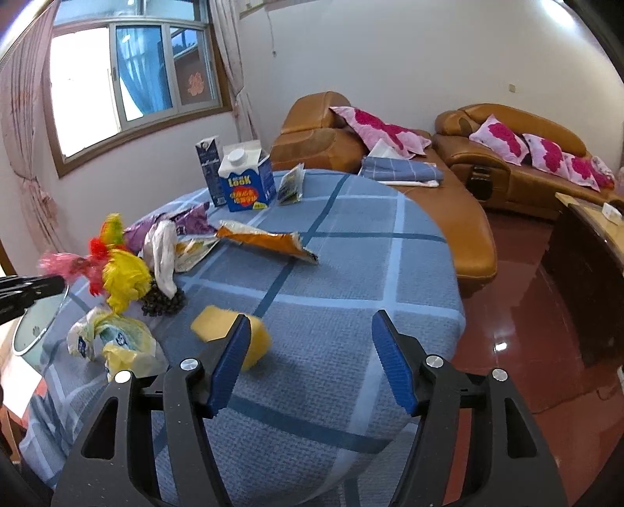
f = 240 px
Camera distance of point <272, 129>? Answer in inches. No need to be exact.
About 96 inches
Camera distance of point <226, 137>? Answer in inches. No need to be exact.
About 83 inches
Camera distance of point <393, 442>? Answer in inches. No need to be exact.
About 4 inches
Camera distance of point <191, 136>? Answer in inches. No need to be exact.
About 66 inches
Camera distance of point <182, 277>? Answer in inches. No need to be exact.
About 10 inches
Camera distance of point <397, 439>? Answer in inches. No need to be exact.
About 4 inches
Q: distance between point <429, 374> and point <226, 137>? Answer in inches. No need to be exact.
About 100 inches
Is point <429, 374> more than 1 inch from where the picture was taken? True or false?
True
